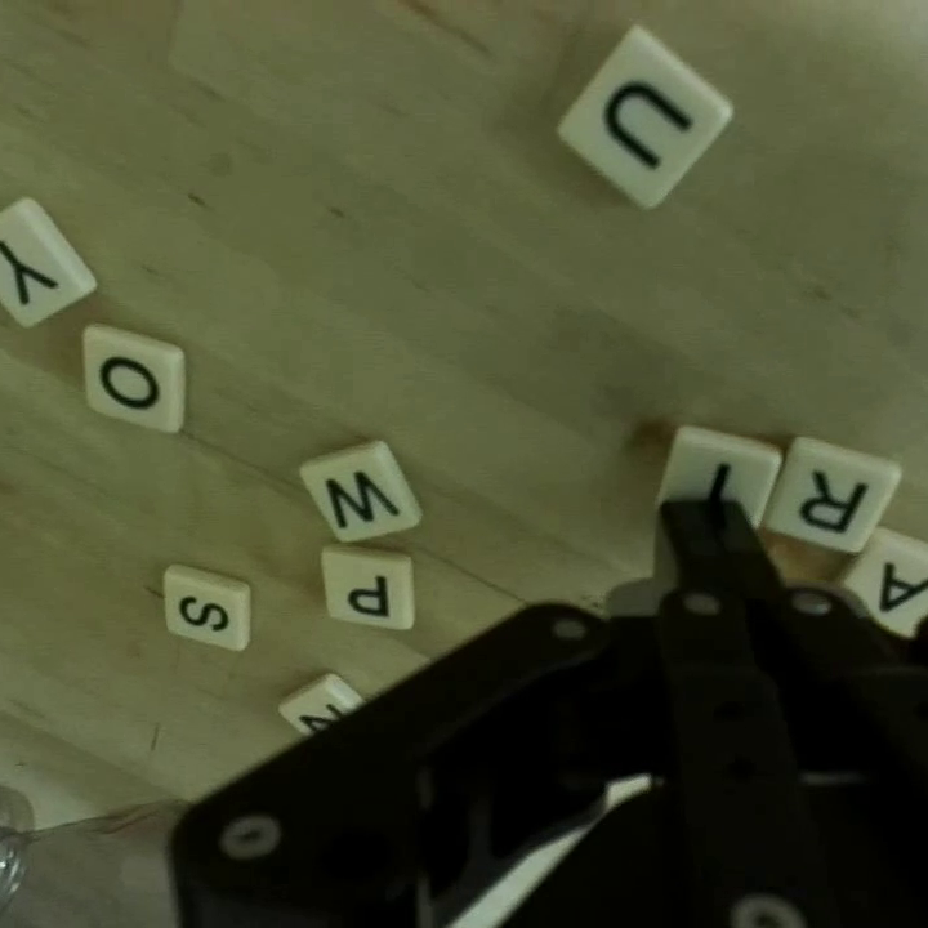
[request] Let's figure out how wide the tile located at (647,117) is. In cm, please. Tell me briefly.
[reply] A grasp on the tile located at (647,117) requires a jaw opening of about 1.9 centimeters.
